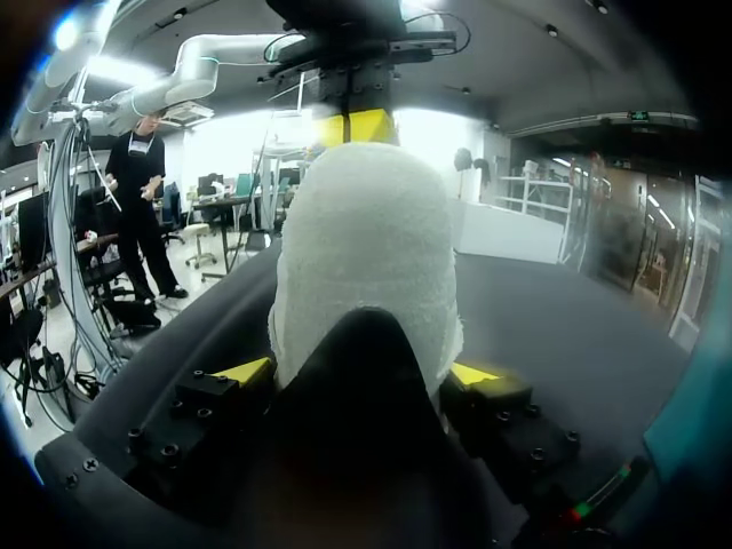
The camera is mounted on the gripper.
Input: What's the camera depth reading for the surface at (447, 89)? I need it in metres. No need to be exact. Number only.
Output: 3.53
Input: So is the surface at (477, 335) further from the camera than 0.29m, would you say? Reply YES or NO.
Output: NO
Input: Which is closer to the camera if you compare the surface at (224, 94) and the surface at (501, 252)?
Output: surface at (501, 252)
